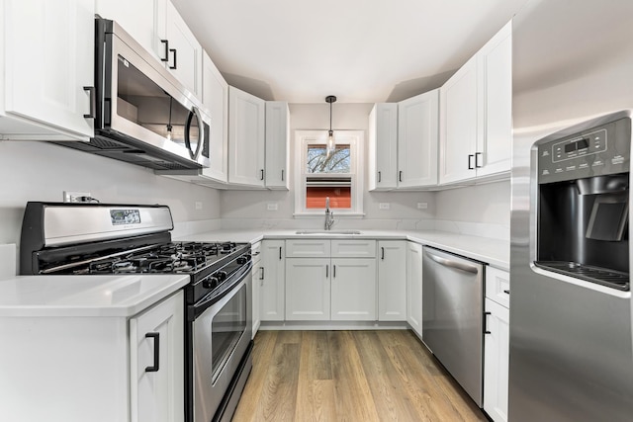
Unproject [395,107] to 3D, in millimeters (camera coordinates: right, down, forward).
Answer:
(813, -1074, 2961)

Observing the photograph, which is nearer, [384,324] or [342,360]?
[342,360]

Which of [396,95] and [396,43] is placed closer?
[396,43]

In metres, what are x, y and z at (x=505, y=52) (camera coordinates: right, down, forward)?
(1.11, -0.93, 1.68)

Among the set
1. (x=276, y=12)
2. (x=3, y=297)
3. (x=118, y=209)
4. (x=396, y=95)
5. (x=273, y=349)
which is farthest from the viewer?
(x=396, y=95)

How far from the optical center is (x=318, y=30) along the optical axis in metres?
2.04

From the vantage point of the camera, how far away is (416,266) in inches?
97.7

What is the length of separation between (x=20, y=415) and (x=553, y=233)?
1.59 m

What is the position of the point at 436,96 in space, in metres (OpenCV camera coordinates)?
(1.11, -1.06, 2.63)

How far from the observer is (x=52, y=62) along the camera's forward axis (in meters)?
0.86

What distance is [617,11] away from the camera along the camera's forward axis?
2.22ft

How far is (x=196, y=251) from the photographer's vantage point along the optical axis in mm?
1601

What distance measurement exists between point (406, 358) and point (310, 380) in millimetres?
806

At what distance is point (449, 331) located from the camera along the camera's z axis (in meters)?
1.87

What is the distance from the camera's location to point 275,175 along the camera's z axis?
2.95m

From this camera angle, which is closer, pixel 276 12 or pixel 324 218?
pixel 276 12

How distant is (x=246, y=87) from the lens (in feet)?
9.79

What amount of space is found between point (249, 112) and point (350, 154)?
1.27m

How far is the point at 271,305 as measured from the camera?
2.67 metres

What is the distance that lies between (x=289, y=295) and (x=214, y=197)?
53.7 inches

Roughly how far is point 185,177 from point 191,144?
450 millimetres

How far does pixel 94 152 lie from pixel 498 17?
101 inches

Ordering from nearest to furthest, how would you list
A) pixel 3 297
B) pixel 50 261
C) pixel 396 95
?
pixel 3 297
pixel 50 261
pixel 396 95
